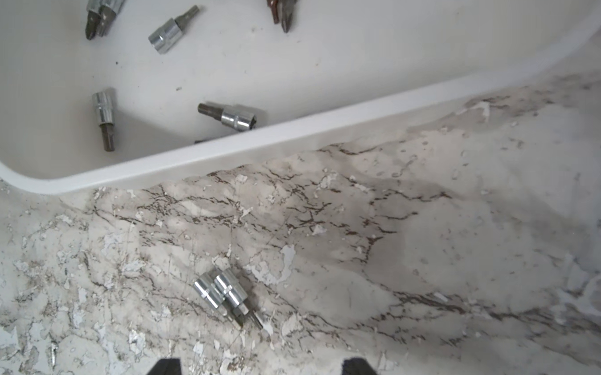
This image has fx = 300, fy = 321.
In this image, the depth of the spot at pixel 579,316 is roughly 148 millimetres.
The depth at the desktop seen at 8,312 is 162 millimetres.
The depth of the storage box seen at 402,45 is 167 millimetres.
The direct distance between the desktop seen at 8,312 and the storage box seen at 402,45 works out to 278 millimetres.
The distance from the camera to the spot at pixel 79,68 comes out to 175 millimetres.
